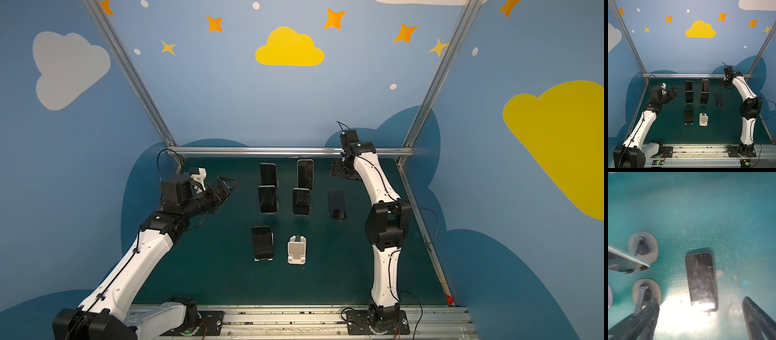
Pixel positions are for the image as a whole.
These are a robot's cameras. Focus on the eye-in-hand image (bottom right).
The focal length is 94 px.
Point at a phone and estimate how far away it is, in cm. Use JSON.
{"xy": [701, 279], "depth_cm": 24.3}
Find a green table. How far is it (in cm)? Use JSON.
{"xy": [767, 230], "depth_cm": 22.6}
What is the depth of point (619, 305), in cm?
27.6
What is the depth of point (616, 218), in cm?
25.9
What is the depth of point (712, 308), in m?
0.248
